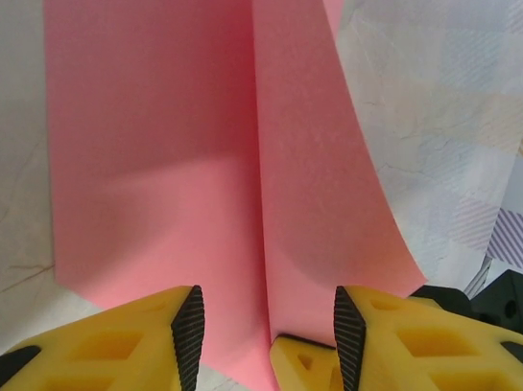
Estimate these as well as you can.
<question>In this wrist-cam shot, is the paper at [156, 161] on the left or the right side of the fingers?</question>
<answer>Left, as far as I can tell.</answer>
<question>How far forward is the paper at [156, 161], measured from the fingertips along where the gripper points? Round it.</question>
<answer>2 cm.</answer>
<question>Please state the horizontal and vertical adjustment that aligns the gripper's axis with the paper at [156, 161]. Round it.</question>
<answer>Move 3 cm left and 3 cm up.</answer>
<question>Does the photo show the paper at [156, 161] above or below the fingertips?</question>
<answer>In the photo, the paper at [156, 161] is above the fingertips.</answer>
